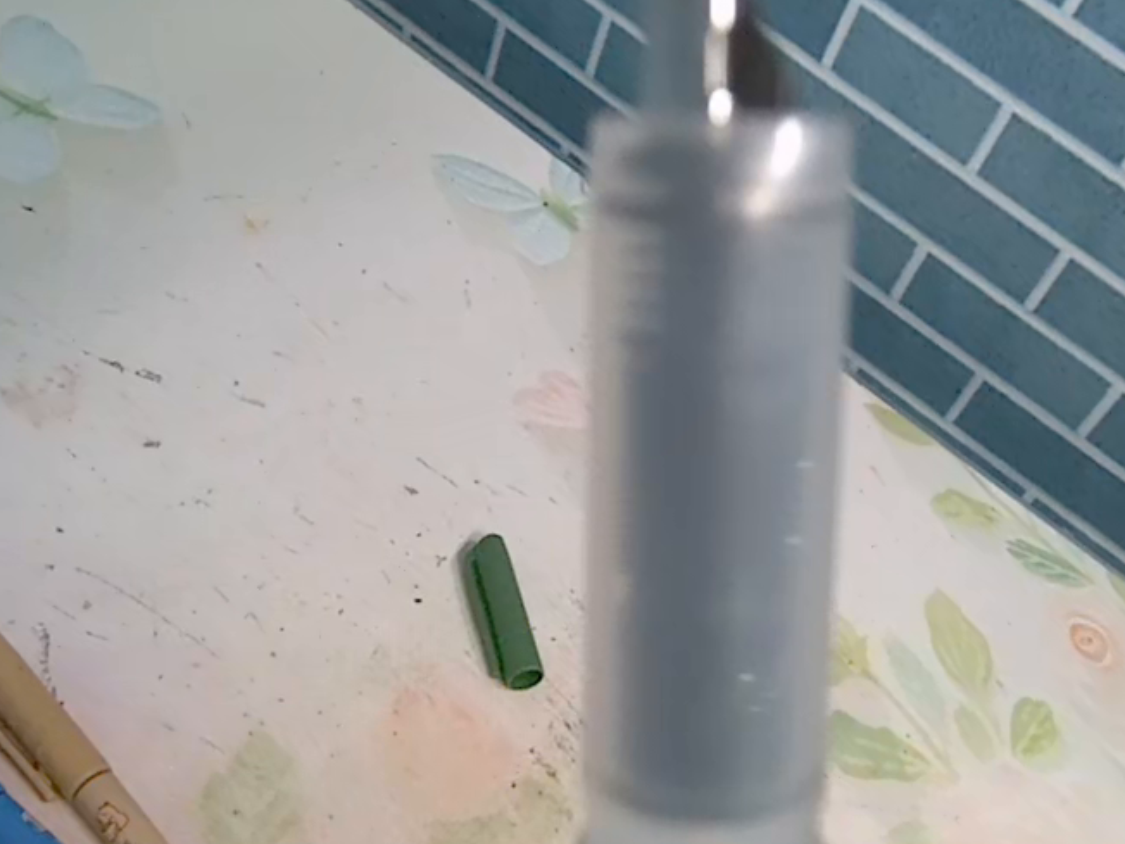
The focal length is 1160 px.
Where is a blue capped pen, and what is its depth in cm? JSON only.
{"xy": [11, 841], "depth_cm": 29.5}
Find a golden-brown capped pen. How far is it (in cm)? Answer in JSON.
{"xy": [118, 824], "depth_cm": 30.7}
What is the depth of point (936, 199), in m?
0.599
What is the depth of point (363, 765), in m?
0.355
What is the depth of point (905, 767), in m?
0.442
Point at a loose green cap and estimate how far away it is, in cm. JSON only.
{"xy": [502, 608], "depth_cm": 40.0}
